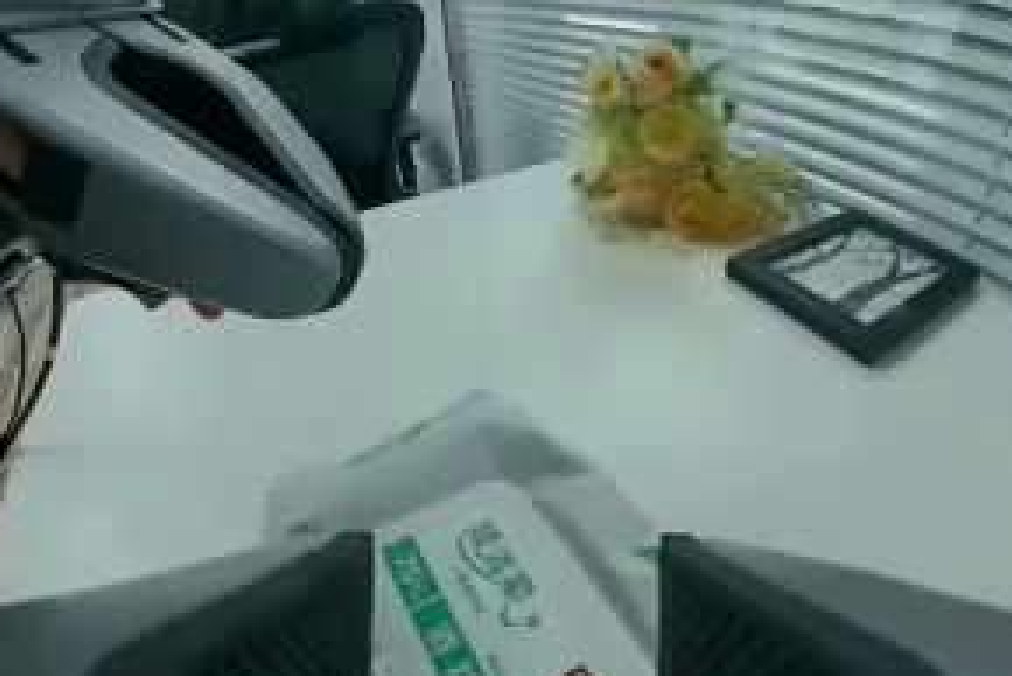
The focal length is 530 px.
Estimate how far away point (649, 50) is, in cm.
36.7
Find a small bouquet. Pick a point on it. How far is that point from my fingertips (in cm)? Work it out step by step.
Where the fingertips would meet: at (474, 521), depth ≈ 10.7 cm
Small bouquet: at (656, 162), depth ≈ 39.1 cm
Forward = object depth - fingertip depth = 39.1 - 10.7 = 28.4 cm
Right of the fingertips ≈ 12.1 cm
Down from the fingertips ≈ -13.6 cm
Straight-line distance = sqrt(forward^2 + right^2 + down^2) = sqrt(28.4^2 + 12.1^2 + (-13.6)^2) = 33.7 cm
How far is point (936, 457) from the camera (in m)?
0.210
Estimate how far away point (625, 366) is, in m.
0.291
